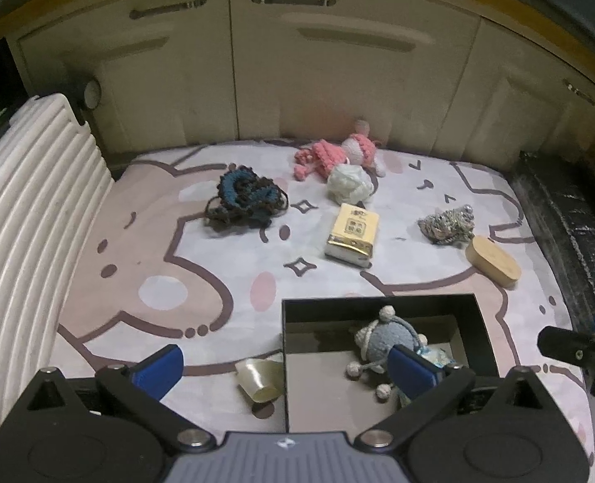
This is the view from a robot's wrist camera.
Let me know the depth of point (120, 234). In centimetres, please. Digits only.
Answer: 38.2
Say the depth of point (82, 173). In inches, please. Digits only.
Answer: 14.3
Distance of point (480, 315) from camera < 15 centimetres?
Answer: nope
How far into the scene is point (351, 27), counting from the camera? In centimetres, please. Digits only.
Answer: 34.6
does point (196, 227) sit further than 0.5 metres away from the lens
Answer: nope
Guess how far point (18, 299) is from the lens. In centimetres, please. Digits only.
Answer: 23.4
